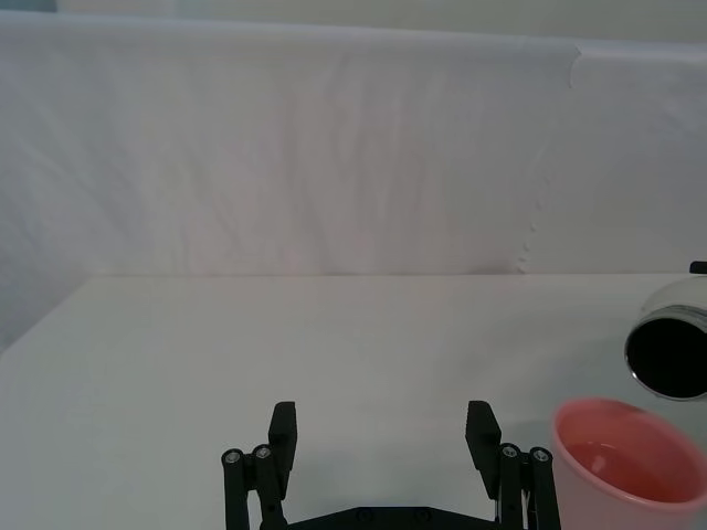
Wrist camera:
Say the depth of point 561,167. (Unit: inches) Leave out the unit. 23.1
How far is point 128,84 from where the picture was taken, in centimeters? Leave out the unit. 49.0
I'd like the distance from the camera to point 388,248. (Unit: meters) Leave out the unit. 0.616
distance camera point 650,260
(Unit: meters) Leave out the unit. 0.667
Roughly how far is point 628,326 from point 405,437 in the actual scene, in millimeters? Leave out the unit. 349
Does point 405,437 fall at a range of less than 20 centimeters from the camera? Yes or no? No.
